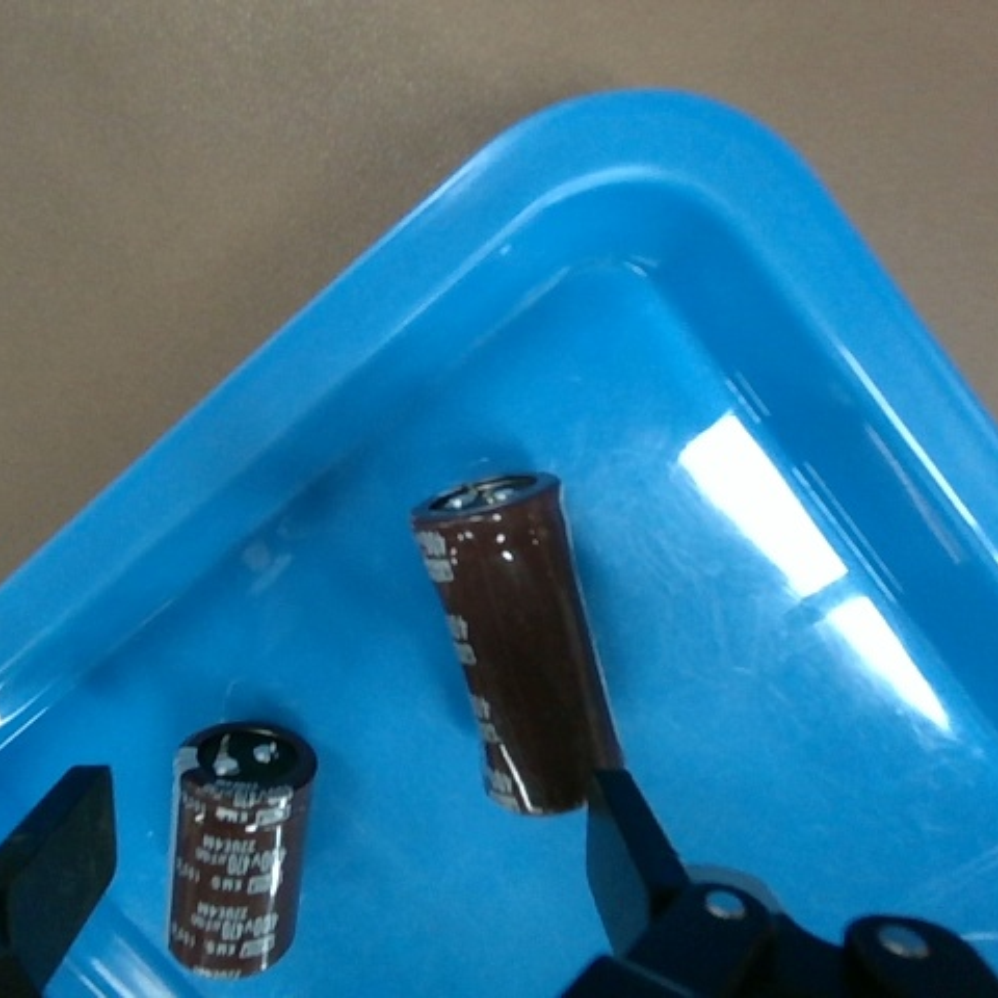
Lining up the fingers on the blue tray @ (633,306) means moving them six centimetres to the right and ten centimetres up.
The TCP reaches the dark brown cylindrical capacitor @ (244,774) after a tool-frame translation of two centimetres to the left, one centimetre up and one centimetre forward.
